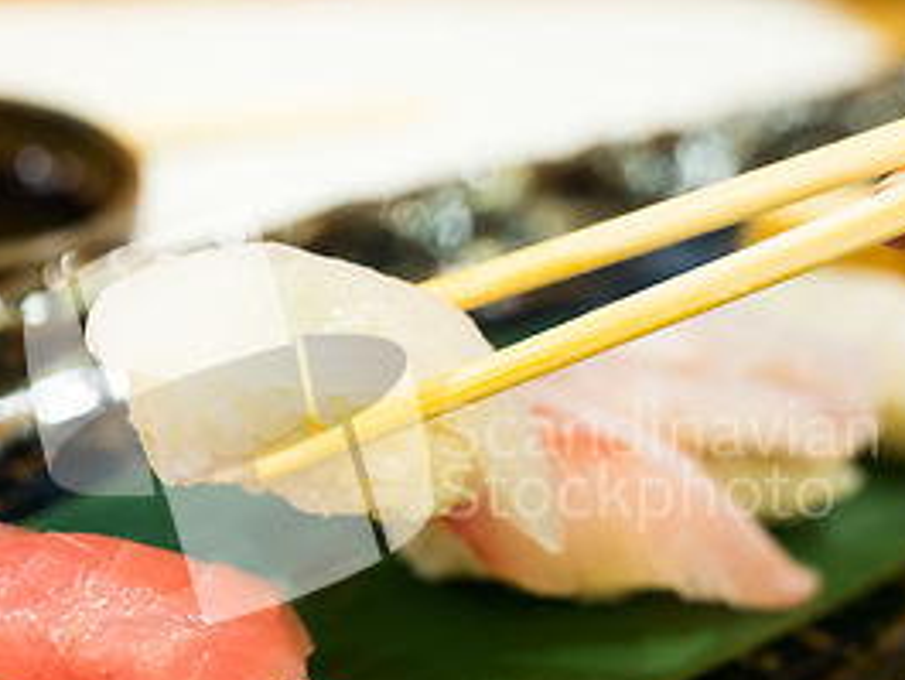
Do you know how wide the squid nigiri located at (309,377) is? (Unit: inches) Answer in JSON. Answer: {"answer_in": 1.4}
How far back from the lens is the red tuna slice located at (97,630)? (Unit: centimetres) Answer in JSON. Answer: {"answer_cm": 23.3}
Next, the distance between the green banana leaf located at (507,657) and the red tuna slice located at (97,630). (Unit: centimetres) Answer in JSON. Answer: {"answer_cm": 7.5}
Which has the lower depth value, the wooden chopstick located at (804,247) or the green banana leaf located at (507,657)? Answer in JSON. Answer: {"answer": "wooden chopstick"}
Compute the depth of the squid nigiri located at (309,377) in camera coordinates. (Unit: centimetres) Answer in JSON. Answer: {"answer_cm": 23.2}
